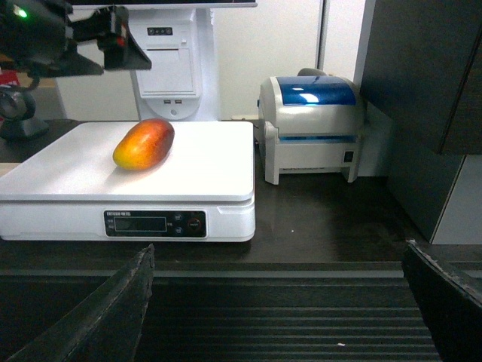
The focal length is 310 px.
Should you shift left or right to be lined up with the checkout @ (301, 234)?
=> Right, no doubt.
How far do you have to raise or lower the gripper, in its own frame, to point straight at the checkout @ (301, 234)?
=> You'd move 21.6 centimeters down.
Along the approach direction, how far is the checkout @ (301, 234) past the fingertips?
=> That'd be 28.1 centimeters.
